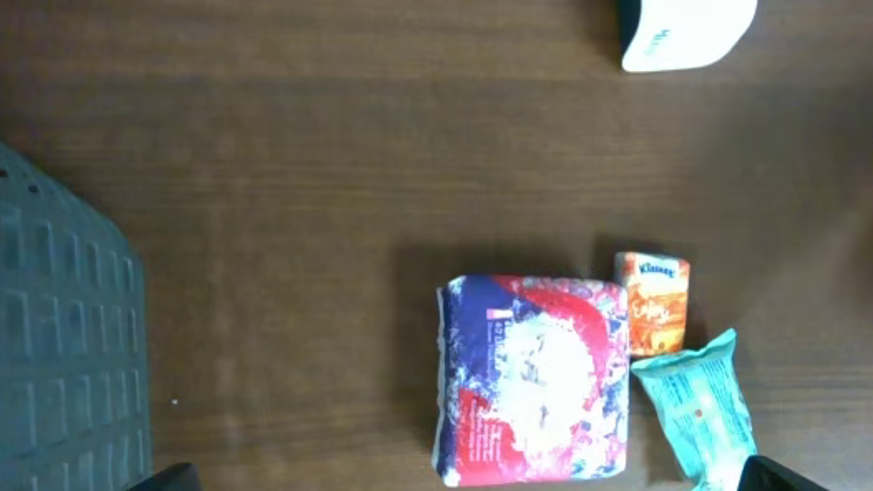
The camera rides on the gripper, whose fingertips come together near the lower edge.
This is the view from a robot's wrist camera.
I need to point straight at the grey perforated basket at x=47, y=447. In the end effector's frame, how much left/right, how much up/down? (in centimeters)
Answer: 18.7 centimeters to the left, 8.8 centimeters down
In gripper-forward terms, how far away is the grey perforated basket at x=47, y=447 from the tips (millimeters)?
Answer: 110 millimeters
